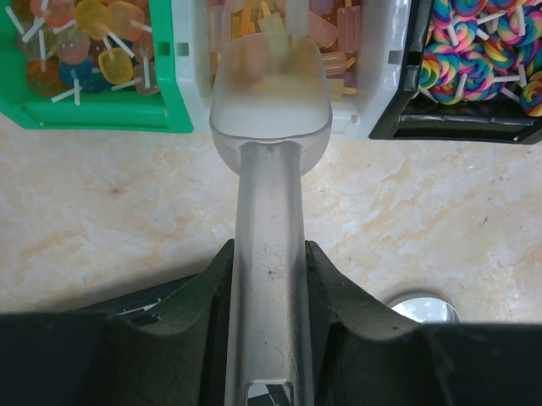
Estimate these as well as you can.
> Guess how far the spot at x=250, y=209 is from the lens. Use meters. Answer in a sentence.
The distance from the camera to the spot at x=250, y=209 is 0.131 meters.
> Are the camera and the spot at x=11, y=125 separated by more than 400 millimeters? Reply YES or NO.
NO
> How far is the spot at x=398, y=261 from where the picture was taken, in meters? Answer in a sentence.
The spot at x=398, y=261 appears at a camera distance of 0.335 meters.
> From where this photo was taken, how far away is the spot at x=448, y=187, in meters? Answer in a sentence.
Relative to the camera, the spot at x=448, y=187 sits at a depth of 0.305 meters.
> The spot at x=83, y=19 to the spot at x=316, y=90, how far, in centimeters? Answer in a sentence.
The distance separating the spot at x=83, y=19 and the spot at x=316, y=90 is roughly 16.2 centimeters.
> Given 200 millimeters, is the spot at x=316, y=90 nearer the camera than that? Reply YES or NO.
YES
